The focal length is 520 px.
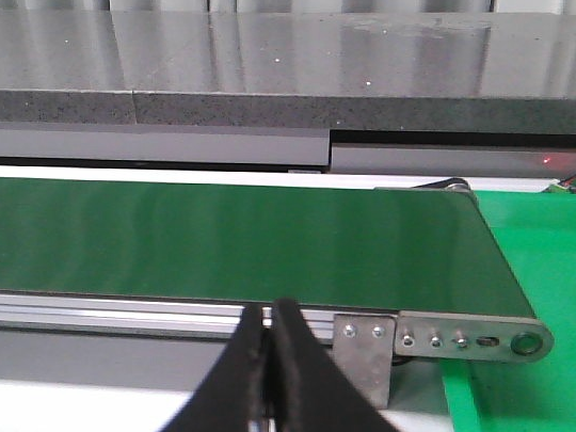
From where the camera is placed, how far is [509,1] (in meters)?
1.045

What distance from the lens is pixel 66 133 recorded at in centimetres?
61.1

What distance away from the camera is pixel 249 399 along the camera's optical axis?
0.078m

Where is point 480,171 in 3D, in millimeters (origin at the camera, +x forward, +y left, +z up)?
(602, -219, 51)

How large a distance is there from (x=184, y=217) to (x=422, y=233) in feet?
0.563

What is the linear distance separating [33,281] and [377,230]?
0.734ft

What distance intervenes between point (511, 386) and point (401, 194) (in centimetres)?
15.4

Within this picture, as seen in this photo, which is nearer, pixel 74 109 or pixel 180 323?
pixel 180 323

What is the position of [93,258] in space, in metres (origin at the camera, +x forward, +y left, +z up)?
(0.338, 0.126, -0.028)

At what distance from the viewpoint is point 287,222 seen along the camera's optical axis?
37.6 centimetres

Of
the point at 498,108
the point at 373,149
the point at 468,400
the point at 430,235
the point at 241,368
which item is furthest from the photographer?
the point at 373,149

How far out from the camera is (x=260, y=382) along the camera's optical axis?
0.083 meters

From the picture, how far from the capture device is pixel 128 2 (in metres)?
1.115

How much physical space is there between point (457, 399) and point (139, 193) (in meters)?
0.273

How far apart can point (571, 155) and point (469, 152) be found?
4.20 inches

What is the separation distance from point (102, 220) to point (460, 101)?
380 millimetres

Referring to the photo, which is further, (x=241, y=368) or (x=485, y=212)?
(x=485, y=212)

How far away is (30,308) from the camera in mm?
311

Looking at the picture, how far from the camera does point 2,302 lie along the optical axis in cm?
31.0

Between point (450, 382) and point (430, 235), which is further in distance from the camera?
point (430, 235)

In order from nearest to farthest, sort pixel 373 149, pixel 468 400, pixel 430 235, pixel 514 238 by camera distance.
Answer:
pixel 468 400 → pixel 430 235 → pixel 514 238 → pixel 373 149

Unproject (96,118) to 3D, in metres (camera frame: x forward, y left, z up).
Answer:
(0.584, 0.216, 0.110)

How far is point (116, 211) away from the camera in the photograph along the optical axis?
1.285 feet
